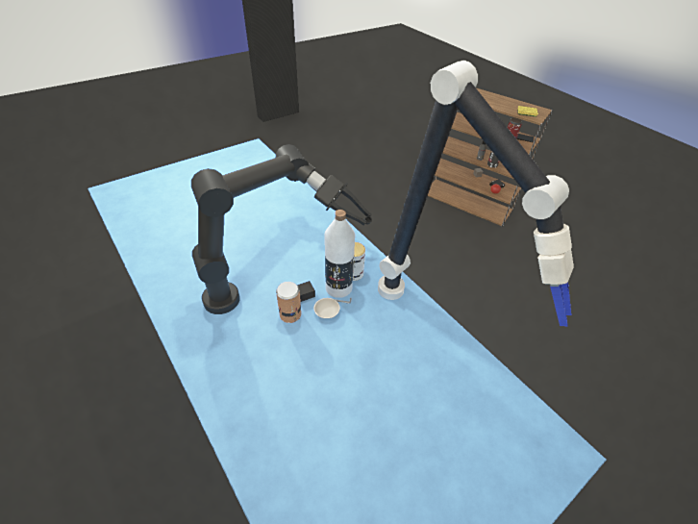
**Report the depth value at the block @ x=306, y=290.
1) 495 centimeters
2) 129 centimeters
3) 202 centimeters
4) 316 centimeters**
2

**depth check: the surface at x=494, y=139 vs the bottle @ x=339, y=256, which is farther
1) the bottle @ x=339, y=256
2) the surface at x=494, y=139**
1

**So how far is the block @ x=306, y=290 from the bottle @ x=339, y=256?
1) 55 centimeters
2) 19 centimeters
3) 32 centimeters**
2

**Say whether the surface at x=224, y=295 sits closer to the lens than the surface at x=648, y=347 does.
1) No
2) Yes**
2

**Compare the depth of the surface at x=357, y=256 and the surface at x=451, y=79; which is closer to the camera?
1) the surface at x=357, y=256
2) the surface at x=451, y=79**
2

